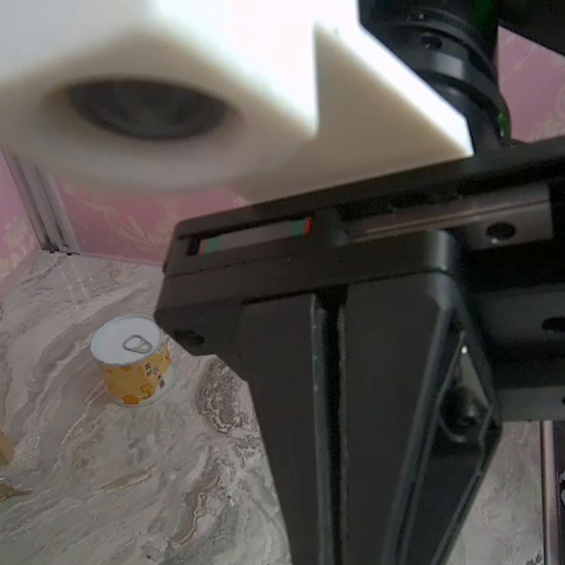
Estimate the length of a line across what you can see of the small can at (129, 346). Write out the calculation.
Physical span ≈ 9.0 cm
Endpoints: (117, 317), (151, 397)
Apparent span = sqrt((151 - 117)^2 + (397 - 317)^2) = 87 px
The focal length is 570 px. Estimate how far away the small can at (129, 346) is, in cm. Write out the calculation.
Depth = focal length * physical span / apparent span = 570 * 9.0 / 87 = 59.0 cm
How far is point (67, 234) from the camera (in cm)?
87.9
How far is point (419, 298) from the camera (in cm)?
10.6
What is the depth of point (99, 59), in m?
0.053
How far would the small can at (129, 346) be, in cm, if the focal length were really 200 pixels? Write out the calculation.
Depth = focal length * physical span / apparent span = 200 * 9.0 / 87 = 20.7 cm
